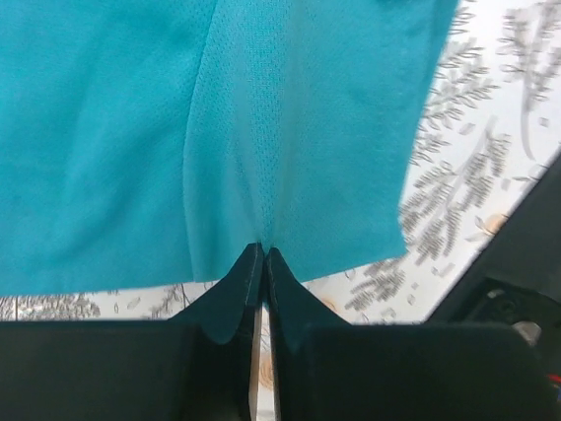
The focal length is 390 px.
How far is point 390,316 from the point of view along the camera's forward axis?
0.696ft

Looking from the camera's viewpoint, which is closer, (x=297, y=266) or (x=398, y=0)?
(x=398, y=0)

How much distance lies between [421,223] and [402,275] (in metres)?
0.031

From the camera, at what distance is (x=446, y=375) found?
0.031 metres

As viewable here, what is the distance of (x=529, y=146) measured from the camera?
17.1cm

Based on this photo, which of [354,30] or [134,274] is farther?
[134,274]

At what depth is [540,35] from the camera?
0.490 feet

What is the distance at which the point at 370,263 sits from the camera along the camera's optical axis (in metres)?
0.192

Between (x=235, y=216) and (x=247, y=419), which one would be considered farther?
(x=235, y=216)

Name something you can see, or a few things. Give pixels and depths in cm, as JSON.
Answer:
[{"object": "teal cloth", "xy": [156, 114], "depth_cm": 14.9}]

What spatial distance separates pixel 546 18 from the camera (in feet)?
0.481

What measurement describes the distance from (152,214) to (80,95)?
0.056 m

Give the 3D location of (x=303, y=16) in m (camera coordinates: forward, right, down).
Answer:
(0.135, 0.008, -0.068)

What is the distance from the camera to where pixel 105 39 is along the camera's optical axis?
5.38 inches

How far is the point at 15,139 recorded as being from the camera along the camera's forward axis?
0.147m

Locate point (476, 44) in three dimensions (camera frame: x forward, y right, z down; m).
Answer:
(0.148, 0.075, -0.063)

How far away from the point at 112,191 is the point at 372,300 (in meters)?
0.139
